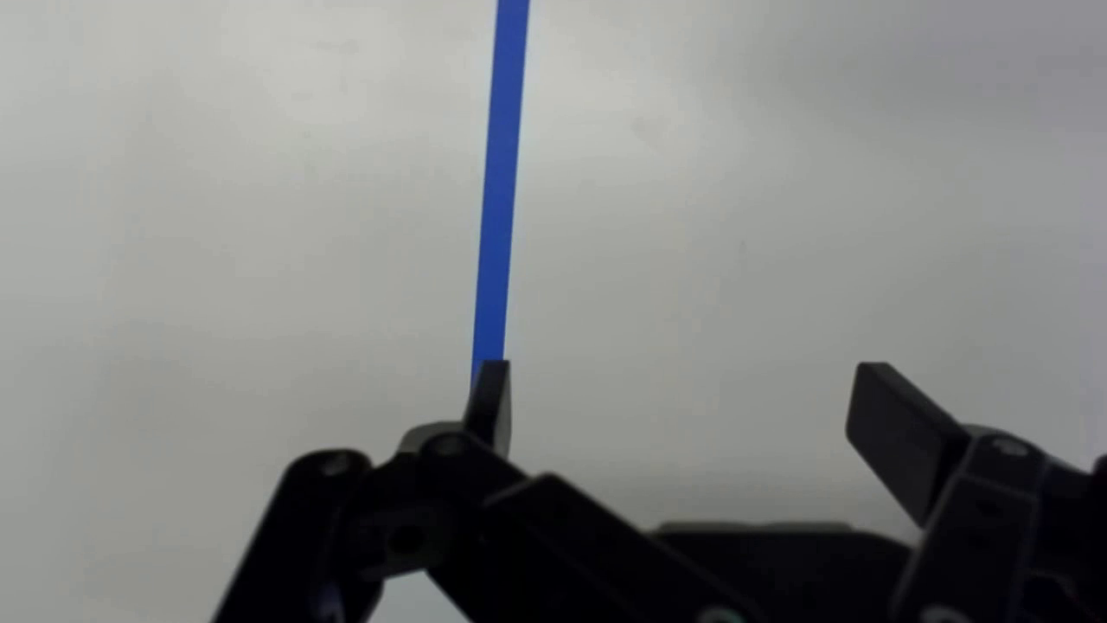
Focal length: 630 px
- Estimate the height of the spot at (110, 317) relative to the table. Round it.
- 0cm.
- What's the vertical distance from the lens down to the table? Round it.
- 45cm.
